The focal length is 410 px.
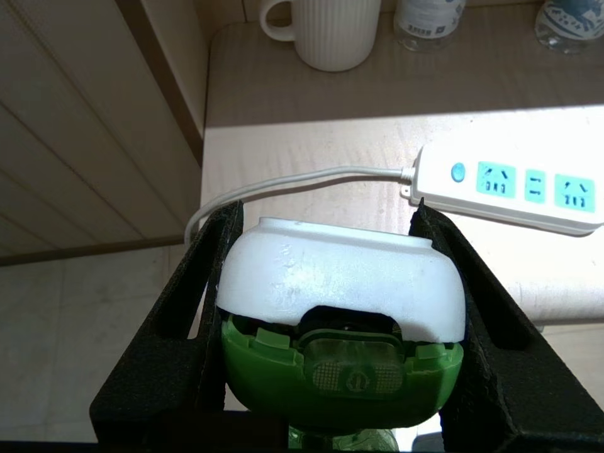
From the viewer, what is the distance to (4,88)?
384 millimetres

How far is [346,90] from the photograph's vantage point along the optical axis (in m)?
0.444

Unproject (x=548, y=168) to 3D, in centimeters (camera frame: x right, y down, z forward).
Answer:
(21.8, -5.1, 36.4)

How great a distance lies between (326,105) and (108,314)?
0.983m

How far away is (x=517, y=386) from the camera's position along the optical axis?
0.240 feet

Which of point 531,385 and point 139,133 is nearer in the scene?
point 531,385

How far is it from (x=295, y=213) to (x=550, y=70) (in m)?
0.324

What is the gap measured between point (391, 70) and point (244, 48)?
170 millimetres

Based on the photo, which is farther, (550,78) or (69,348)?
(69,348)

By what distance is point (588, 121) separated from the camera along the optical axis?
0.418m

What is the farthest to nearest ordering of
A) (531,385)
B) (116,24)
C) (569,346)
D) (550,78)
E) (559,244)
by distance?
(569,346) > (550,78) > (559,244) > (116,24) > (531,385)

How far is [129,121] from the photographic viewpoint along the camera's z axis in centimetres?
45.2

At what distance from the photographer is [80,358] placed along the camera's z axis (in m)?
1.097

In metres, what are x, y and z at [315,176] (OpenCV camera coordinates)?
(0.012, -0.047, 0.387)

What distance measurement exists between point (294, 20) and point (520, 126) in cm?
25.4

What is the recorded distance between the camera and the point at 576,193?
1.166ft

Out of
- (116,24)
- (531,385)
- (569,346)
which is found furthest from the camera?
(569,346)

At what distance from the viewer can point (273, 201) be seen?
1.297 feet

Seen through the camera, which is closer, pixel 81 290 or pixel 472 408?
pixel 472 408

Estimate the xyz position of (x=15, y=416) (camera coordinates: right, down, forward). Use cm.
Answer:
(-76.9, 50.9, 105.4)

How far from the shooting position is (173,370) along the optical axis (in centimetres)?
7.5

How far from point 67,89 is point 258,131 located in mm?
189

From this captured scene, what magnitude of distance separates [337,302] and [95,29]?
34.0 cm
